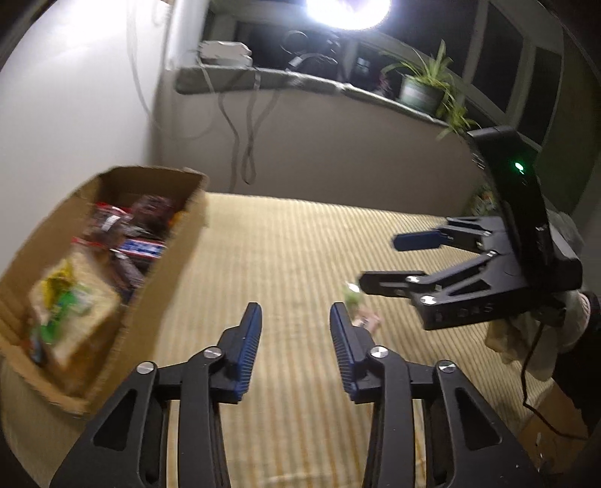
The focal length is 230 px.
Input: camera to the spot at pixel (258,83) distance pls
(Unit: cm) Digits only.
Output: 45.2
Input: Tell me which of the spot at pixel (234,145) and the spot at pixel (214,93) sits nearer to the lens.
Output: spot at pixel (214,93)
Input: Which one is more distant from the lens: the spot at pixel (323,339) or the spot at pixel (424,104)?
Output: spot at pixel (424,104)
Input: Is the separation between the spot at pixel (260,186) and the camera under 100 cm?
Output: yes
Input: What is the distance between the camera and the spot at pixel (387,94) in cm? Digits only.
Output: 102.2
